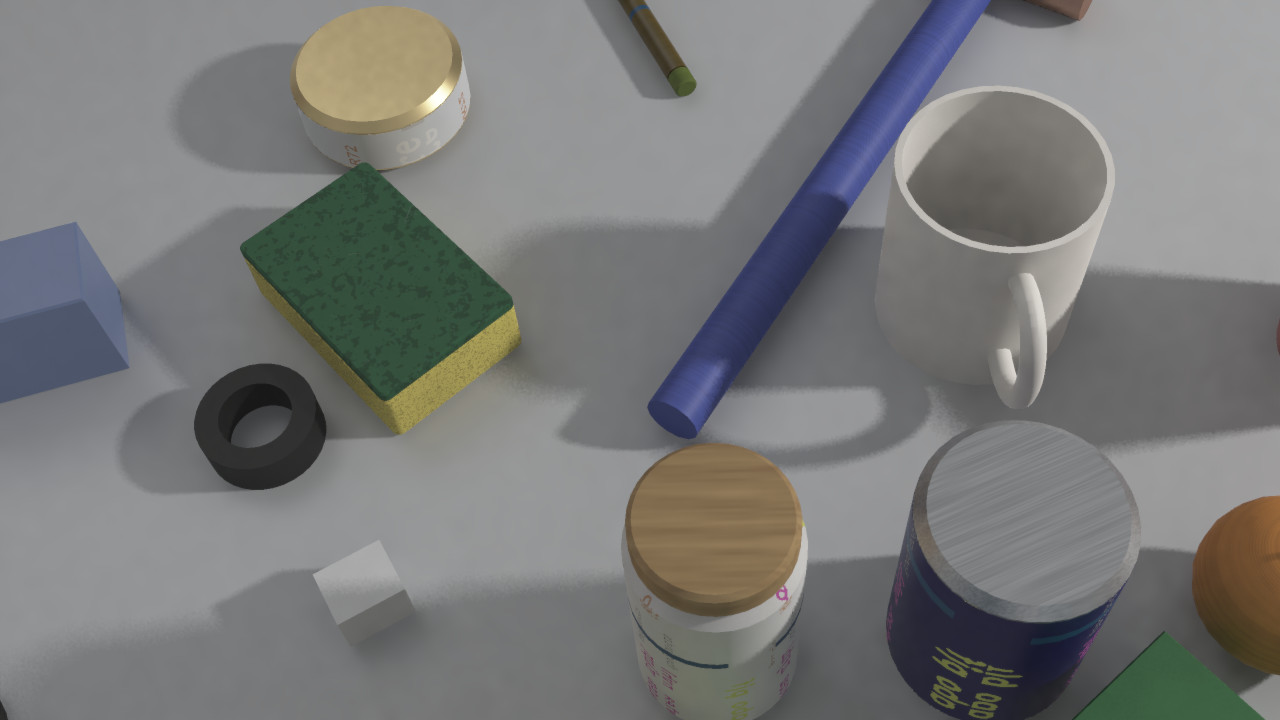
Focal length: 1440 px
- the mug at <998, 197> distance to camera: 64.3 cm
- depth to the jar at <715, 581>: 45.2 cm
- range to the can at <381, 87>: 69.2 cm
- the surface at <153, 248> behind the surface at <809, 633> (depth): 12.3 cm
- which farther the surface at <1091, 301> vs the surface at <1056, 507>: the surface at <1091, 301>
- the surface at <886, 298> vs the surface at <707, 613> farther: the surface at <886, 298>
